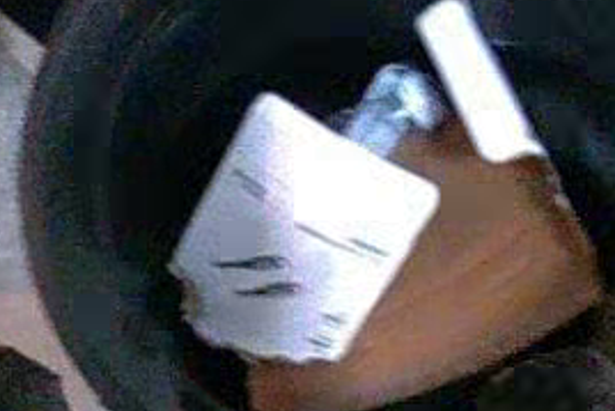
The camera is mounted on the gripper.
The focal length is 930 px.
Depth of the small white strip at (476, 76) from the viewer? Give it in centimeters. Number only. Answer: 40.6
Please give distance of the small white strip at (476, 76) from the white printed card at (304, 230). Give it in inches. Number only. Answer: 4.0
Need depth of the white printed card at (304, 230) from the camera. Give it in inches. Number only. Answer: 16.8
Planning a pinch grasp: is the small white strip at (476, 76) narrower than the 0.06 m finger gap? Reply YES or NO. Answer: YES
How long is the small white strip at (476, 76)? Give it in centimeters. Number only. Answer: 7.6
